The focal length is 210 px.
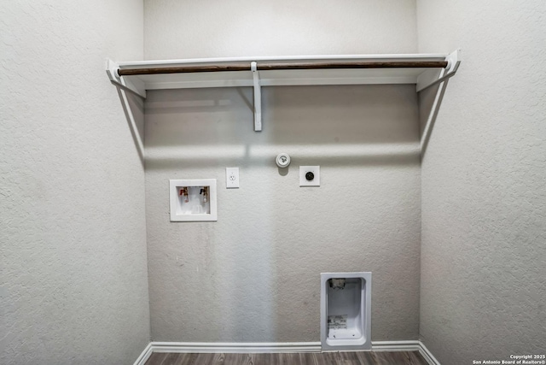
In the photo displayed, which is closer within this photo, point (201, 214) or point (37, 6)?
point (37, 6)

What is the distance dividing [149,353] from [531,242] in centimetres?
196

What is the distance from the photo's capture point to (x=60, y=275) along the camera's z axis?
2.57ft

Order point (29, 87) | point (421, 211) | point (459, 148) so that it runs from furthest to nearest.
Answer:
point (421, 211) → point (459, 148) → point (29, 87)

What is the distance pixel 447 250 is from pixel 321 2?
159cm

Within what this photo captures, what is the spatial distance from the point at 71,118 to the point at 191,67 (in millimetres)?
537

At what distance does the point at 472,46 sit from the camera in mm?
915

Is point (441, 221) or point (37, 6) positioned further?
point (441, 221)

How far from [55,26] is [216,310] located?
1552 mm

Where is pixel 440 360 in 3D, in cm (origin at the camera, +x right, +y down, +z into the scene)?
(92, 97, 114)

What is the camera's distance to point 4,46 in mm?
625

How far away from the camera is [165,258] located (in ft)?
4.31

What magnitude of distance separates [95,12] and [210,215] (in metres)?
1.11

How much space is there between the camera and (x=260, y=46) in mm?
1284

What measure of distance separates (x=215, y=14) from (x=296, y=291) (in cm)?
179

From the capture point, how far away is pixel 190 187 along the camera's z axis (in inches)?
52.5

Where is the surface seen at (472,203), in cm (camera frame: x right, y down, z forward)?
(89, 9, 93)

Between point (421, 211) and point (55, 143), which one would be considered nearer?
point (55, 143)

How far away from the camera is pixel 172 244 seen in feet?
4.30

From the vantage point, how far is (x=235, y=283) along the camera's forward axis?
132cm

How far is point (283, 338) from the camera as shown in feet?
4.33

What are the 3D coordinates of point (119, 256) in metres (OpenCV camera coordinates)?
(-0.79, 0.38, 1.07)

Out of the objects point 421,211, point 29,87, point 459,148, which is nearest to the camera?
point 29,87
